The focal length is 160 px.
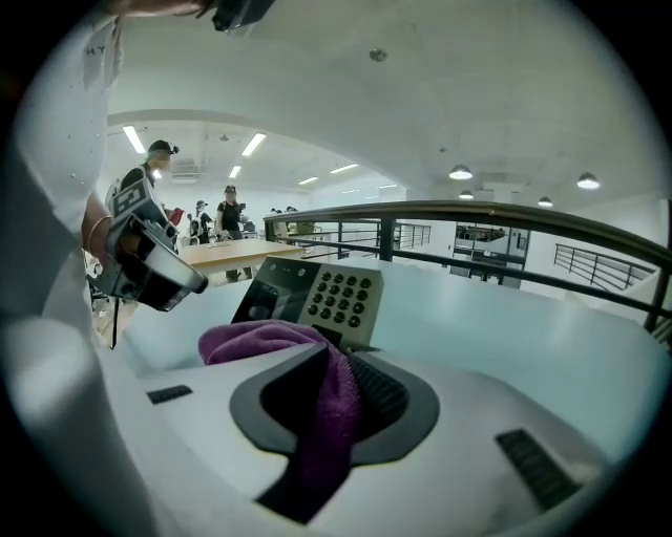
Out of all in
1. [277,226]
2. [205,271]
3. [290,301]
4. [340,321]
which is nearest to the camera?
[340,321]

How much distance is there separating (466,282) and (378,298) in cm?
45.1

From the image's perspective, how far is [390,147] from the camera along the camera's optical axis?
2.863 meters

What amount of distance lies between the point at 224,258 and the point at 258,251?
23.8 cm

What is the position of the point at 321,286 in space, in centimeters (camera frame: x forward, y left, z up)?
(15.2, 1.5, -2.1)

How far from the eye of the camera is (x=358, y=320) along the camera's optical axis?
0.126m

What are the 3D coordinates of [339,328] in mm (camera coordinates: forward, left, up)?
(126, -2, -53)

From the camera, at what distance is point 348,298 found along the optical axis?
137mm

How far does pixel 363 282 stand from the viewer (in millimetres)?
142

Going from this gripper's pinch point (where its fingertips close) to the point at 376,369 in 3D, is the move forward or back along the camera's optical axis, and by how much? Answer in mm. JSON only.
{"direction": "back", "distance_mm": 35}

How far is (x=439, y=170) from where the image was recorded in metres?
3.827

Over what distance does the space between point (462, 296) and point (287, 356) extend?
41.5 centimetres

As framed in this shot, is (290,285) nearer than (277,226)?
Yes

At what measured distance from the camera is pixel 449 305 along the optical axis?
286 mm

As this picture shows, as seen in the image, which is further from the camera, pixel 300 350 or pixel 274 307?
pixel 274 307

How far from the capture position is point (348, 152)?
8.210 feet

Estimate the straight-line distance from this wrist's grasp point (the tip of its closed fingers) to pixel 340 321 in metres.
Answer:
0.026

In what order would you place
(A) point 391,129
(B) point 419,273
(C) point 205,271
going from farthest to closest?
(A) point 391,129, (C) point 205,271, (B) point 419,273

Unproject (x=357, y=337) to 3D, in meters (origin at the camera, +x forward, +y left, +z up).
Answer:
(0.126, -0.017, -0.061)

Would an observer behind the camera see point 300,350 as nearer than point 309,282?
Yes

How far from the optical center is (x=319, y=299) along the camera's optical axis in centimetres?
14.6

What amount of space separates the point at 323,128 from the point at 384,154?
1628mm

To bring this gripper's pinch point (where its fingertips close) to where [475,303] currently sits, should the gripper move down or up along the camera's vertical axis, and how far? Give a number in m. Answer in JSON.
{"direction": "down", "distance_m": 0.034}

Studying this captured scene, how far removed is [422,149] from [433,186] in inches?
86.11

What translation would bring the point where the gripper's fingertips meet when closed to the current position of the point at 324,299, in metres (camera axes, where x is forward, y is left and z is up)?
(0.037, 0.004, 0.021)

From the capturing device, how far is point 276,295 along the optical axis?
165 mm

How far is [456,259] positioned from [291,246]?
98.9 cm
